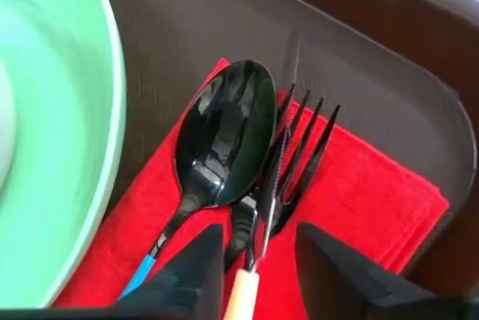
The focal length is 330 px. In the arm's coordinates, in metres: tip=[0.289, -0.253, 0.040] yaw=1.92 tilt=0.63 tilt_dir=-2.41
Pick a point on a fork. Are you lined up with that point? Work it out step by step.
Fork: at (244, 208)
Where the gripper would land if lowered straight down: (270, 240)
Gap right in the picture: about -0.011 m
Gap up in the picture: about 0.014 m
Picture right, in the arm's axes = (cos(yaw), sin(yaw)) = (cos(1.92), sin(1.92)) = (-0.342, 0.940)
Picture up, in the arm's axes = (-sin(yaw), cos(yaw)) = (-0.940, -0.342)
Move = gap right * picture right + gap up * picture up = -0.011 * (-0.342, 0.940) + 0.014 * (-0.940, -0.342) = (-0.009, -0.015) m
New position = tip + move = (0.289, -0.253) + (-0.009, -0.015) = (0.280, -0.268) m
Distance to move = sqrt((-0.009)^2 + (-0.015)^2) = 0.017 m
Lined up (within 0.02 m)? 0.017 < 0.02, so yes
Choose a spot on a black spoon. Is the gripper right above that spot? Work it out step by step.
Black spoon: at (227, 127)
Where the gripper would land if lowered straight down: (270, 240)
Gap right in the picture: about -0.015 m
Gap up in the picture: about 0.046 m
Picture right, in the arm's axes = (cos(yaw), sin(yaw)) = (cos(1.92), sin(1.92)) = (-0.342, 0.940)
Picture up, in the arm's axes = (-sin(yaw), cos(yaw)) = (-0.940, -0.342)
Move = gap right * picture right + gap up * picture up = -0.015 * (-0.342, 0.940) + 0.046 * (-0.940, -0.342) = (-0.038, -0.030) m
New position = tip + move = (0.289, -0.253) + (-0.038, -0.030) = (0.251, -0.283) m
Distance to move = sqrt((-0.038)^2 + (-0.030)^2) = 0.048 m
Lined up (within 0.02 m)? 0.048 >= 0.02, so no
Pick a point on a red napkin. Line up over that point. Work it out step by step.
Red napkin: at (369, 202)
Where the gripper would land if lowered straight down: (270, 240)
Gap right in the picture: about 0.040 m
Gap up in the picture: about 0.015 m
Picture right, in the arm's axes = (cos(yaw), sin(yaw)) = (cos(1.92), sin(1.92)) = (-0.342, 0.940)
Picture up, in the arm's axes = (-sin(yaw), cos(yaw)) = (-0.940, -0.342)
Move = gap right * picture right + gap up * picture up = 0.040 * (-0.342, 0.940) + 0.015 * (-0.940, -0.342) = (-0.028, 0.032) m
New position = tip + move = (0.289, -0.253) + (-0.028, 0.032) = (0.261, -0.221) m
Distance to move = sqrt((-0.028)^2 + 0.032^2) = 0.043 m
Lined up already (within 0.02 m)? 0.043 >= 0.02, so no
